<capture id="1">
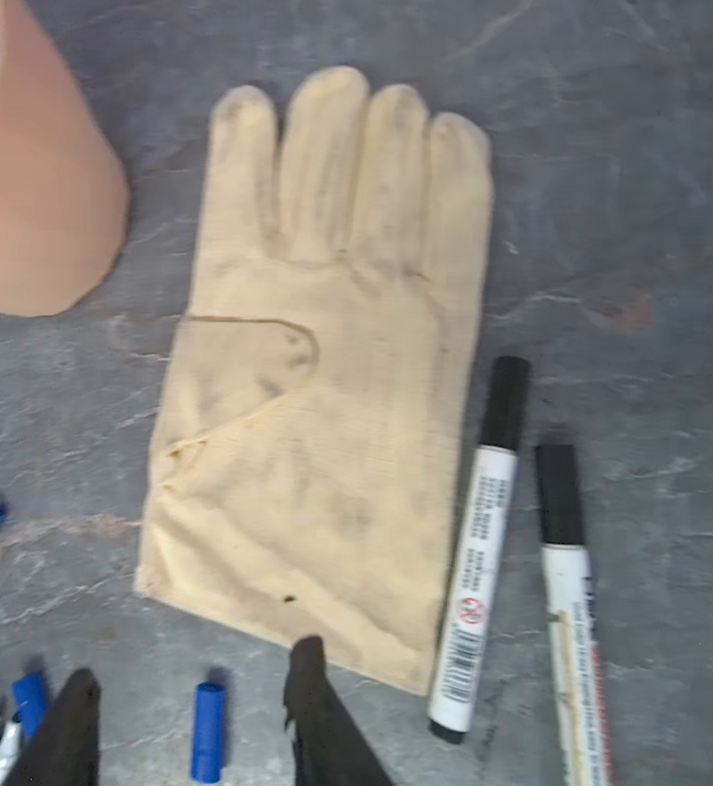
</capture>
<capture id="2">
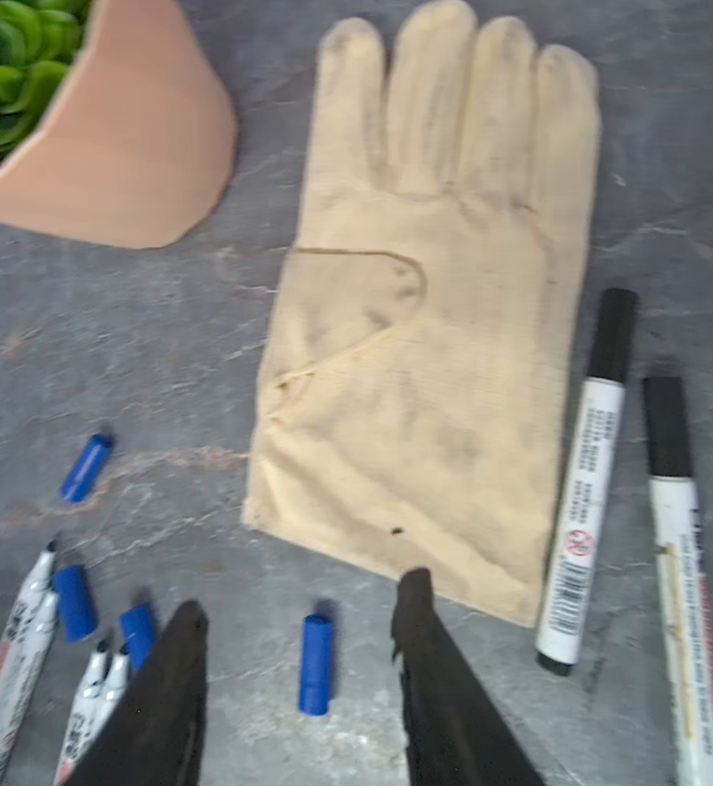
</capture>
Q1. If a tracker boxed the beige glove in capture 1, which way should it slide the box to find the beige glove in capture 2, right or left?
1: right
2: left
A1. 1

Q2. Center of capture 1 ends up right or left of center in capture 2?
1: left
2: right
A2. 2

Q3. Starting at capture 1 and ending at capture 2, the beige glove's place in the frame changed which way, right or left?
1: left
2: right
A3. 2

